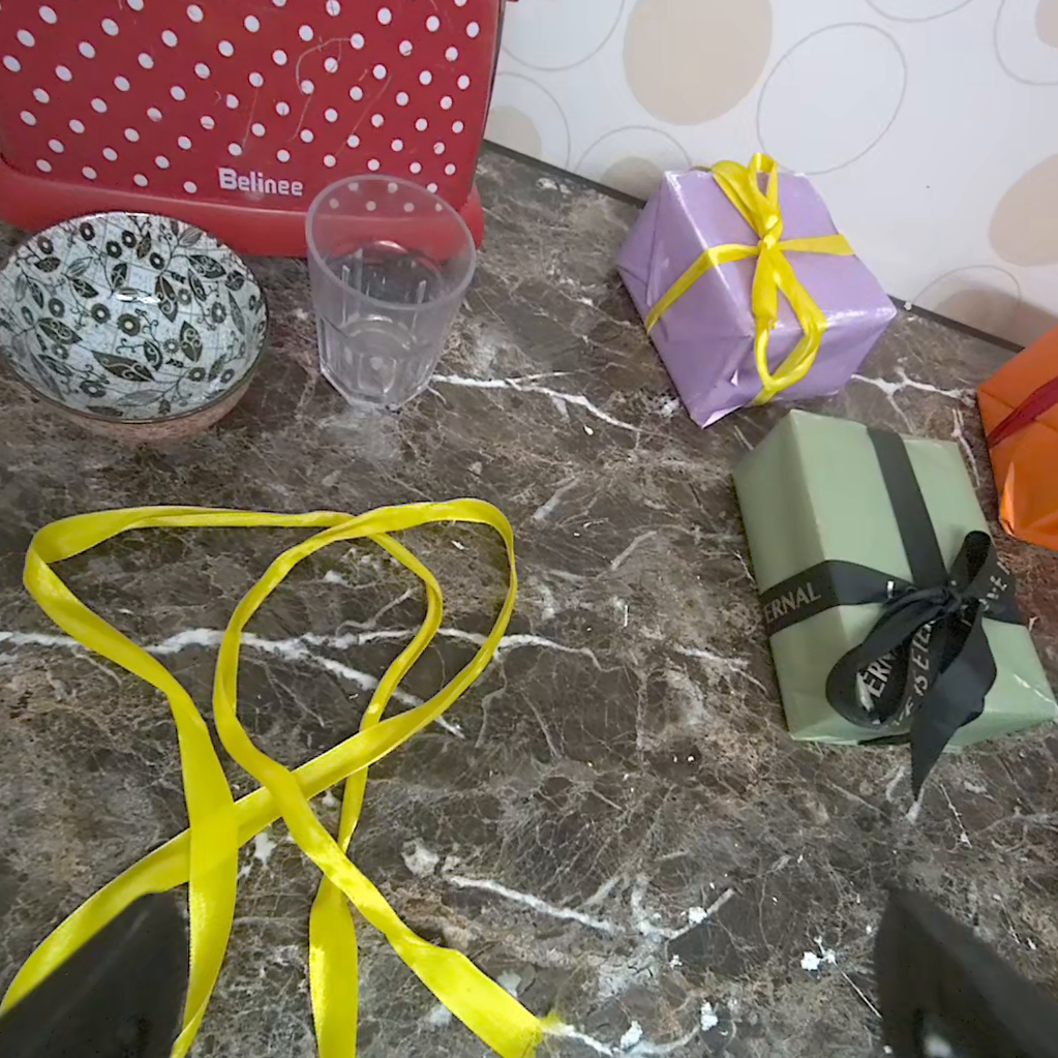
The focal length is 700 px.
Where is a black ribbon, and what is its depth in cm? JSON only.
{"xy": [929, 604], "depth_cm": 36.3}
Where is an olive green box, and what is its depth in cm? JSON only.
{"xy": [820, 501], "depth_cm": 39.2}
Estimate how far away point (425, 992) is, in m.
0.29
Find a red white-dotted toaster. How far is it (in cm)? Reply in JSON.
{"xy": [231, 51], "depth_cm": 32.5}
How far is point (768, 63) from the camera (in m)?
0.51
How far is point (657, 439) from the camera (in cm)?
46.3
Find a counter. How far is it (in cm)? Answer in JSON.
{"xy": [615, 780], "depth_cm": 35.7}
